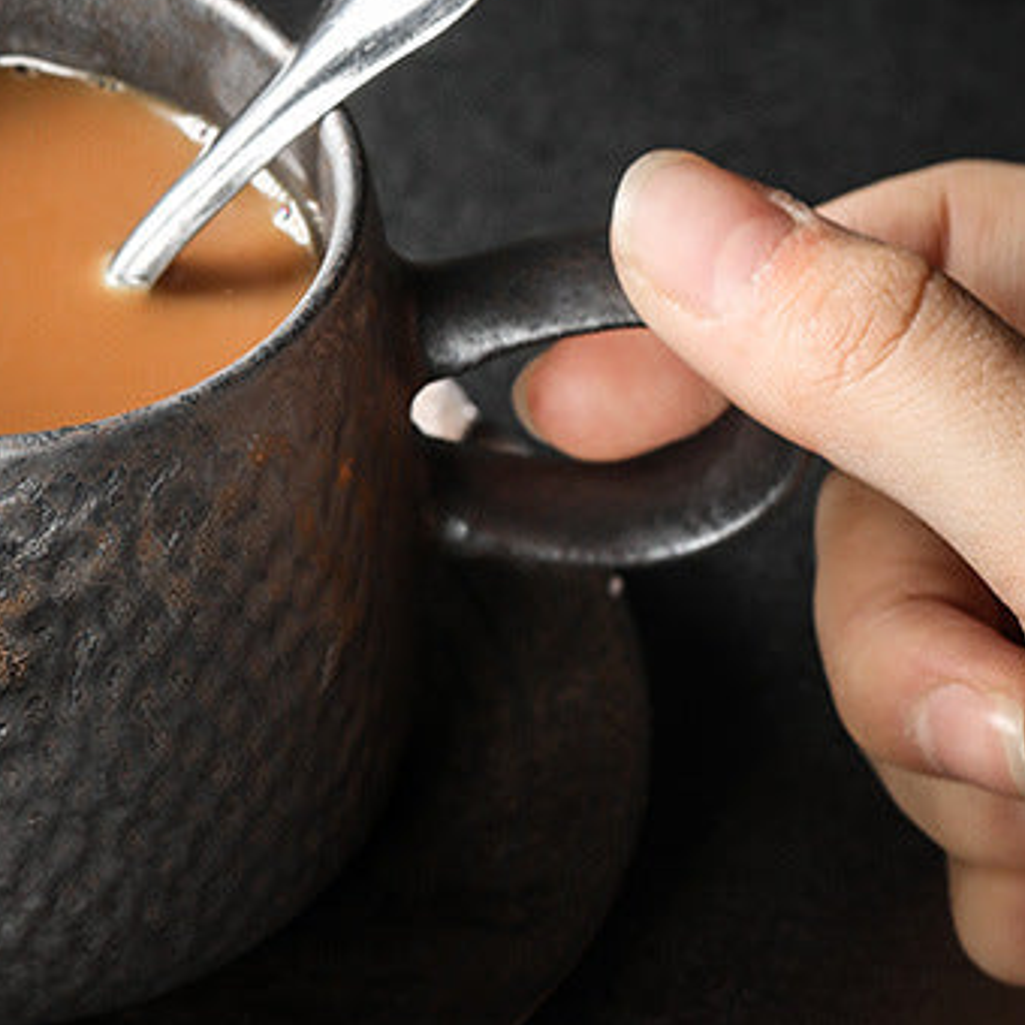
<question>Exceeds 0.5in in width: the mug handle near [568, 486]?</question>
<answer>yes</answer>
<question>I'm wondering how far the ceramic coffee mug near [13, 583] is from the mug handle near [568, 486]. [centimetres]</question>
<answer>7.8cm</answer>
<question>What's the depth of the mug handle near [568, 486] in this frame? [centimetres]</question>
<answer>44.8cm</answer>
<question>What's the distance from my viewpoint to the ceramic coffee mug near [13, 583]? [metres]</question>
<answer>0.397m</answer>
